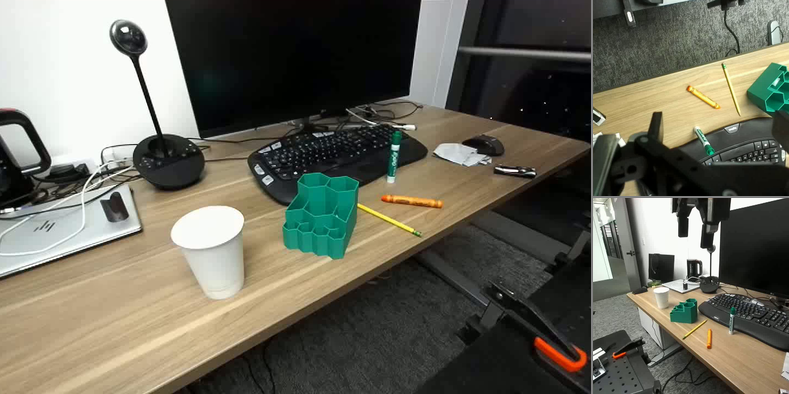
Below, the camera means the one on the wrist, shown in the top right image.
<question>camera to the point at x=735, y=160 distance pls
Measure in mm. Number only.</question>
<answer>582</answer>
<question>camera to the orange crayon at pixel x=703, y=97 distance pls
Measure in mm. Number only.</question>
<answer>562</answer>
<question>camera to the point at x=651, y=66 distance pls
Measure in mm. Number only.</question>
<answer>1228</answer>
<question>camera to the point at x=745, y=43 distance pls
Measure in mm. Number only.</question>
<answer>1309</answer>
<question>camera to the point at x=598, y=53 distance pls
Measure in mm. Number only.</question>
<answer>1140</answer>
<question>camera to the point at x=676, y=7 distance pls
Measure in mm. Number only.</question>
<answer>1159</answer>
